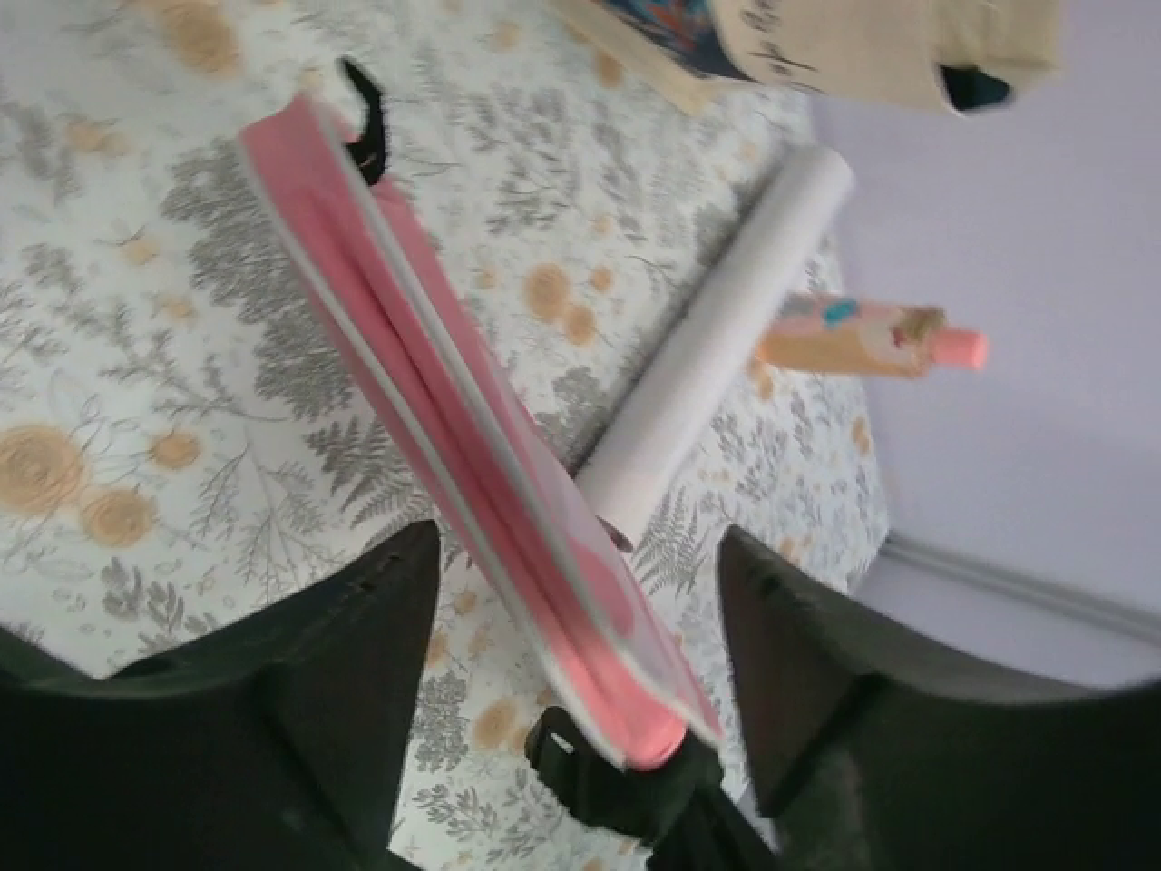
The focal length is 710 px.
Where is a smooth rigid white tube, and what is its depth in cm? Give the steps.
Position in the image: (666, 412)
Edges: (683, 320), (746, 358)
Apparent span = √((746 − 683)² + (358 − 320)²) = 74 px
Actual span ≈ 5.9 cm
Depth = focal length × actual span ÷ apparent span = 710 × 5.9 ÷ 74 = 56.6 cm
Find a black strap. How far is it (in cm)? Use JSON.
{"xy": [675, 808], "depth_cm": 40.4}
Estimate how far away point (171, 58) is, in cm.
30.4
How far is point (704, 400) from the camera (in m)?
0.54
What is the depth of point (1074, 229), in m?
0.60
